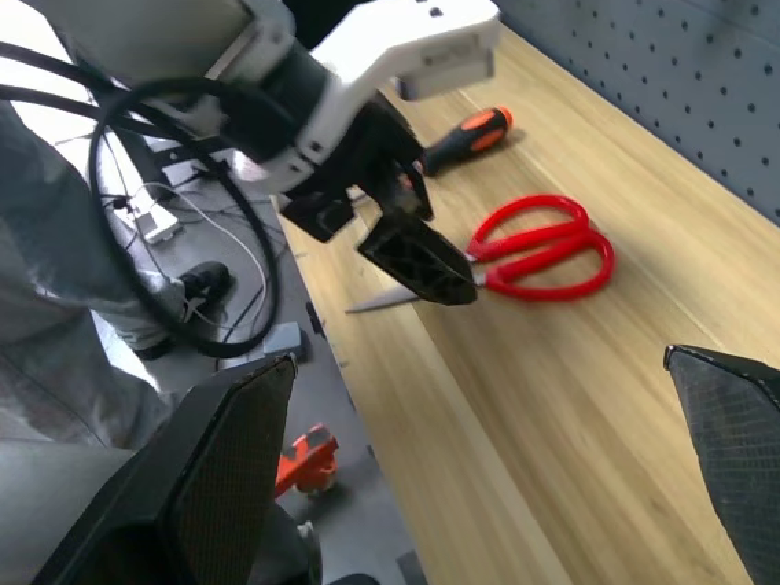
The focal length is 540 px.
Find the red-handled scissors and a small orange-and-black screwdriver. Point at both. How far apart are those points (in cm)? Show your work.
Red-handled scissors: at (541, 261), depth ≈ 33.5 cm
Small orange-and-black screwdriver: at (462, 140), depth ≈ 40.3 cm
Gap across the image ≈ 10.9 cm
Depth gap = 40.3 − 33.5 = 6.8 cm
Distance = √(gap across the image² + depth gap²) = √(10.9² + 6.8²) = 12.8 cm
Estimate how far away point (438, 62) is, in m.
0.22
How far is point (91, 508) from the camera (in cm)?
6.2
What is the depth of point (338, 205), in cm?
25.1
